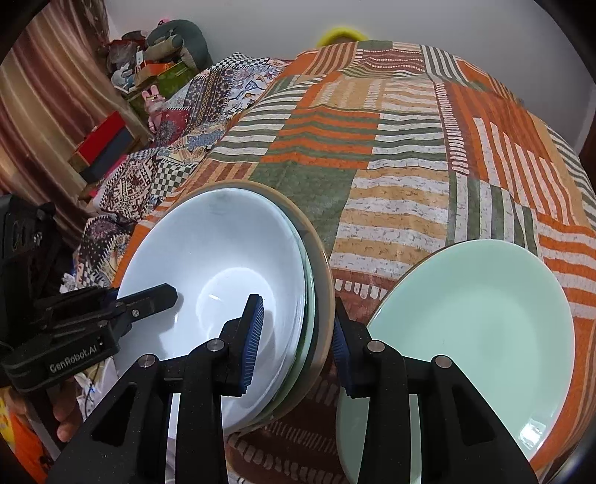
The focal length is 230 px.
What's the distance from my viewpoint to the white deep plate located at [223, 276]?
6.4 inches or so.

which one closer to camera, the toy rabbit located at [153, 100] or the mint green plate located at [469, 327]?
The nearer one is the mint green plate.

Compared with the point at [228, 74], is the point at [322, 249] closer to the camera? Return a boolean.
True

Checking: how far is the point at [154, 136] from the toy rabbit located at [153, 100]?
~6.3 inches

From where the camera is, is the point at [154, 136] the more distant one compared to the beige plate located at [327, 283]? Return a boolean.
True

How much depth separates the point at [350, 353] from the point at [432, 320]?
by 1.5 inches

